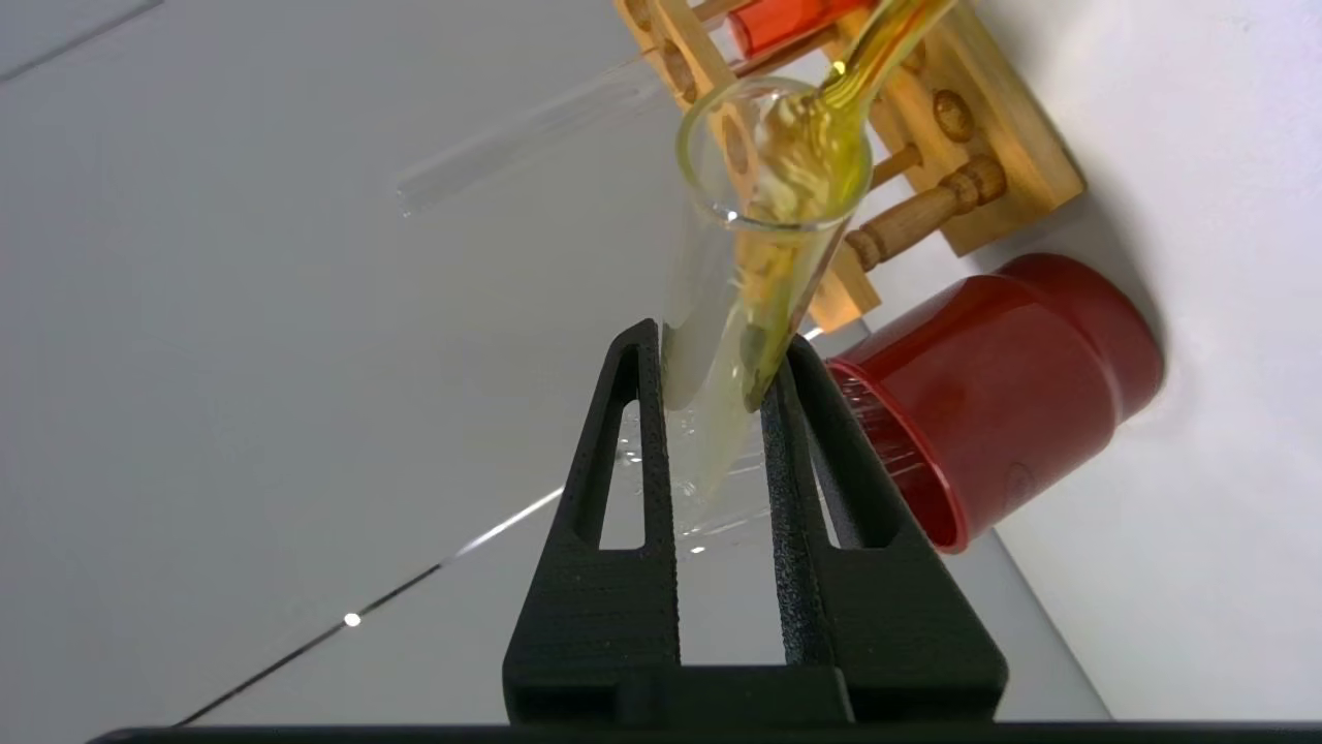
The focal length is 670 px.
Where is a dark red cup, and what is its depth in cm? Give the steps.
Position in the image: (994, 385)
Edge pixels: (949, 288), (1064, 475)
Size in pixels = sqrt((1064 - 949)^2 + (475 - 288)^2) = 220 px
Real size: about 7.5 cm
Depth = focal length * real size / size in pixels = 670 * 7.5 / 220 = 22.8 cm
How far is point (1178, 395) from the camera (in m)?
0.23
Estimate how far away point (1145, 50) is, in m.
0.17
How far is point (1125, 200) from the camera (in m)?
0.20
